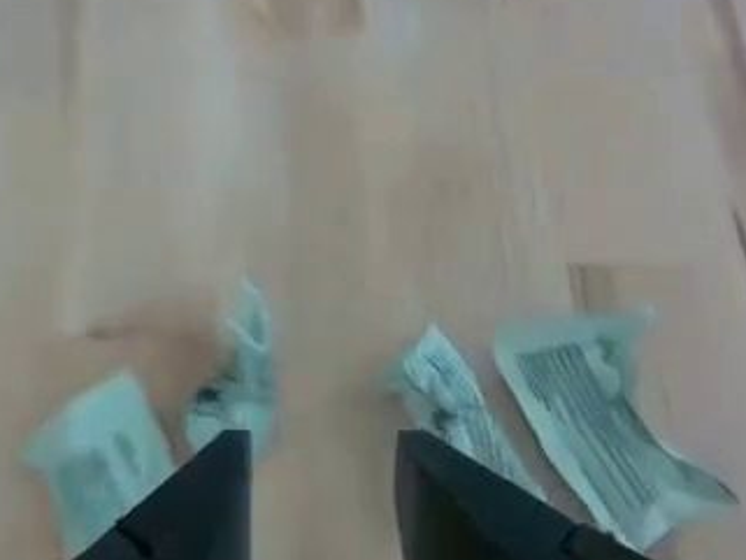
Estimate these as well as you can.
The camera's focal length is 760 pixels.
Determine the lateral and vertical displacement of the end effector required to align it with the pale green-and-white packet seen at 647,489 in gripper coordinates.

Right: 70 mm, down: 30 mm.

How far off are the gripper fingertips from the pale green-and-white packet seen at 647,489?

88 mm.

